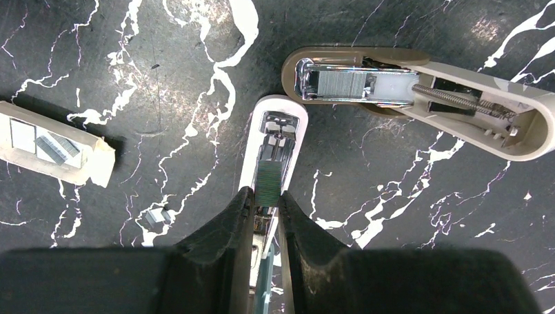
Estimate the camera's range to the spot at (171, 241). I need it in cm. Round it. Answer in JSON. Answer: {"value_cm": 22}
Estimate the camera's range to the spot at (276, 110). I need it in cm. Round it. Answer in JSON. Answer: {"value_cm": 16}
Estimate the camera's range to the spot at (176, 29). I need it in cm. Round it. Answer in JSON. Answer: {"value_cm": 14}
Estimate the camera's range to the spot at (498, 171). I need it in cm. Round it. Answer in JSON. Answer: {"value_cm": 19}
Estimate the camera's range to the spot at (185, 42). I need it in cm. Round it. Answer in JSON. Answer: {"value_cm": 15}
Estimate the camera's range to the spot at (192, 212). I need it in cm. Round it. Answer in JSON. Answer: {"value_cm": 20}
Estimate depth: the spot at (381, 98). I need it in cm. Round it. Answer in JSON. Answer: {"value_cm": 14}
